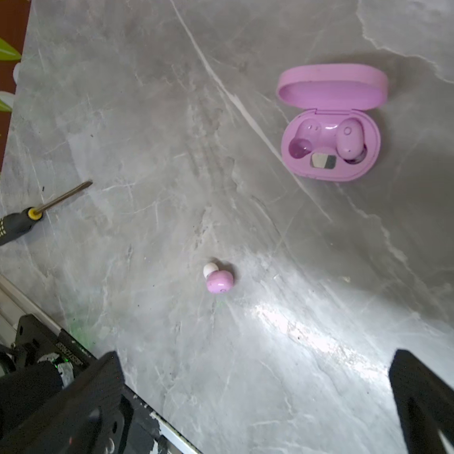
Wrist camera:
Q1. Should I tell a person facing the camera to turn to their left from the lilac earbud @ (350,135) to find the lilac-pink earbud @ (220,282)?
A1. no

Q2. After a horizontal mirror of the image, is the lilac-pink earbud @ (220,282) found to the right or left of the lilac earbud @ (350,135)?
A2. right

